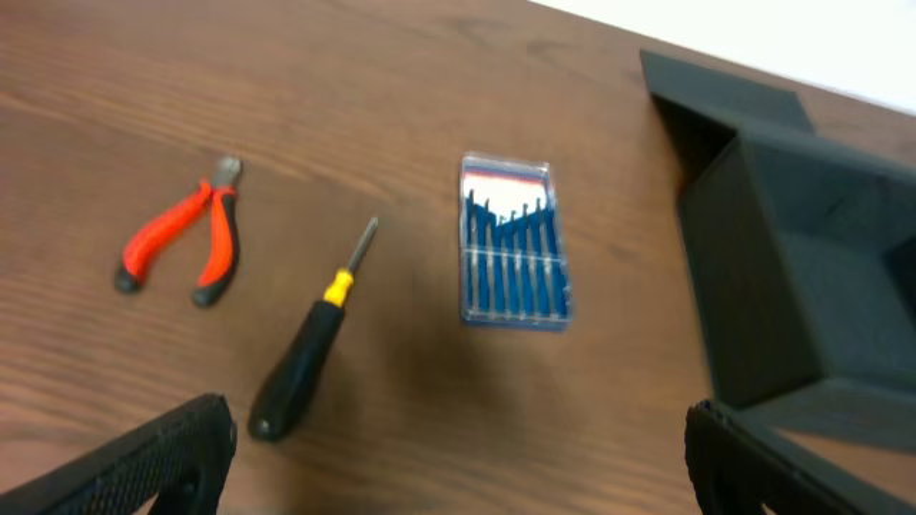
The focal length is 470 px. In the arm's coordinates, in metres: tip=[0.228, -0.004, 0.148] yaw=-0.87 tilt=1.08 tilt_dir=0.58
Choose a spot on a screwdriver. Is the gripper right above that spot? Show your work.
Screwdriver: pixel (288, 391)
Where the gripper would land: (387, 511)
Error right in the image ≈ -0.054 m
Error up in the image ≈ 0.049 m
Image right, in the arm's axes = (cos(yaw), sin(yaw)) = (cos(-0.87), sin(-0.87)) = (0.645, -0.764)
Image up, in the arm's axes = (-sin(yaw), cos(yaw)) = (0.764, 0.645)
Move = error right × image right + error up × image up = -0.054 × (0.645, -0.764) + 0.049 × (0.764, 0.645) = (0.003, 0.073) m
Goal = tip + move = (0.228, -0.004) + (0.003, 0.073) = (0.231, 0.069) m
Length of the move = √(0.003² + 0.073²) = 0.073 m
Lined up (within 0.02 m)? 0.073 ≥ 0.02, so no
